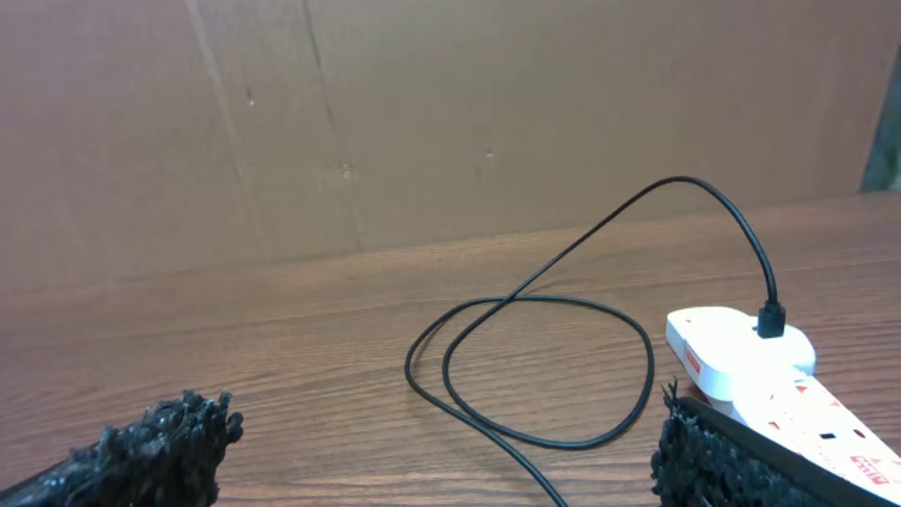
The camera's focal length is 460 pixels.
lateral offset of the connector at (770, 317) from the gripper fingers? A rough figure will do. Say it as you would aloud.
Twenty centimetres right.
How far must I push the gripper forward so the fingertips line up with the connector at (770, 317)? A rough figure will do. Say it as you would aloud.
Seventeen centimetres.
